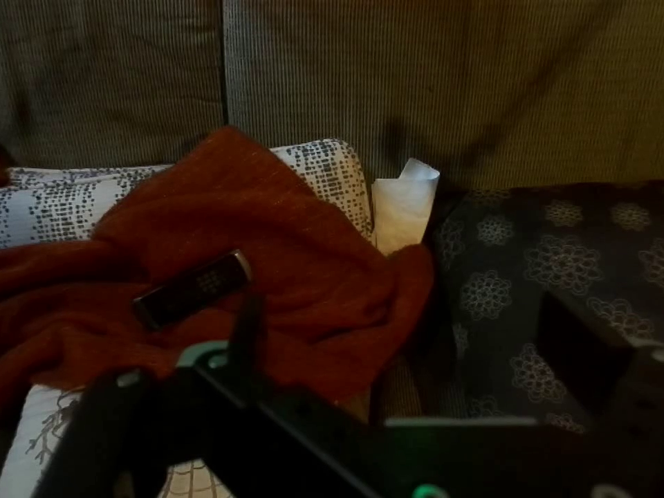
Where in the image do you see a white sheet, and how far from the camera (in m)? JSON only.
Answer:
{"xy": [402, 214], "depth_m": 0.812}

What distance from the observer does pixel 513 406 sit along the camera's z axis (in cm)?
64.8

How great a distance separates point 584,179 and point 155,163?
0.686 m

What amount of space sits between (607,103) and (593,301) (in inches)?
12.52

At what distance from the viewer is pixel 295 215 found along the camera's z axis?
63.3cm

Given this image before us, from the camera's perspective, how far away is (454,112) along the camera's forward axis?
0.776m

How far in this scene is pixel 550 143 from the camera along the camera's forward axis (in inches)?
31.66

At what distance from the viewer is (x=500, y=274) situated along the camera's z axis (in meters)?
0.729

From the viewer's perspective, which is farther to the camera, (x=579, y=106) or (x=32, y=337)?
(x=579, y=106)

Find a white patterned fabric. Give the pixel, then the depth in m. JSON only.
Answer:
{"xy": [50, 214], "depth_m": 0.665}

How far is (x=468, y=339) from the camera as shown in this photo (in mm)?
723

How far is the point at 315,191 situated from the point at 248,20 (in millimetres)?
267

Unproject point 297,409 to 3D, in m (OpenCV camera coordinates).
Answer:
(-0.006, 0.029, 0.091)

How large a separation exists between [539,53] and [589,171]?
20.7 centimetres

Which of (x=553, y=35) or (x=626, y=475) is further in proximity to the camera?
(x=553, y=35)

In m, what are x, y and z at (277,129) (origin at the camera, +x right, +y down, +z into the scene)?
(-0.084, -0.182, 0.770)

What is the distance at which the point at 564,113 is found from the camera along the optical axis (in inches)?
30.97

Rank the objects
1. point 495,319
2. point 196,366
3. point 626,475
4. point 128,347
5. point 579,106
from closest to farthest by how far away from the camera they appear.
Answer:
1. point 626,475
2. point 196,366
3. point 128,347
4. point 495,319
5. point 579,106

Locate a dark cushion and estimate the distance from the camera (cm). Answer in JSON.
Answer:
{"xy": [555, 256], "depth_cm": 72.2}

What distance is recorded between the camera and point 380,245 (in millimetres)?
814
